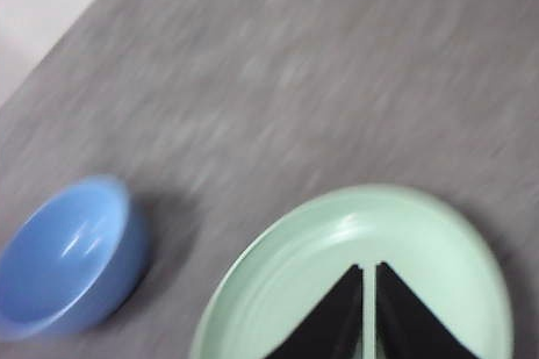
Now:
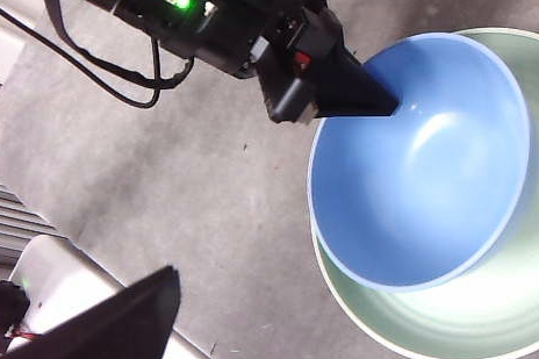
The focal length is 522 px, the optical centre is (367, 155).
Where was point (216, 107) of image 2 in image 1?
hidden
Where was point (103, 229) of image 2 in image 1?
out of view
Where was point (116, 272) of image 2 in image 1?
out of view
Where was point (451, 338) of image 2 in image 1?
out of view
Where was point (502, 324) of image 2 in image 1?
out of view
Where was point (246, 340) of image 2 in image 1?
out of view
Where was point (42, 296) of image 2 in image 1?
out of view
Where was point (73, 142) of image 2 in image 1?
out of view
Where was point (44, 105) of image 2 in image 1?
out of view
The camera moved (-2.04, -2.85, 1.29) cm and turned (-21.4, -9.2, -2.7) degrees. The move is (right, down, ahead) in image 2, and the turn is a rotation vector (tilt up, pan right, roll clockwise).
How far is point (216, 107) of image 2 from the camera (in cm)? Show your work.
Match in image 1: hidden, so can't triangulate
Estimated depth ≈ 47.9 cm
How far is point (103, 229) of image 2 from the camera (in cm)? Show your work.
Match in image 1: out of view, so can't triangulate
Estimated depth ≈ 50.5 cm
